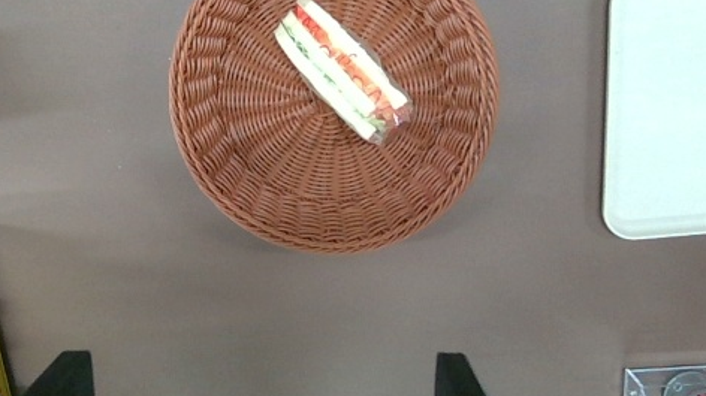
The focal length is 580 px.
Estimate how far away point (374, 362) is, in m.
0.65
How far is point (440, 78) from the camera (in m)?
0.55
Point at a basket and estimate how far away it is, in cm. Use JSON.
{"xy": [234, 153], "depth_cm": 57.6}
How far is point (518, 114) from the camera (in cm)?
56.8
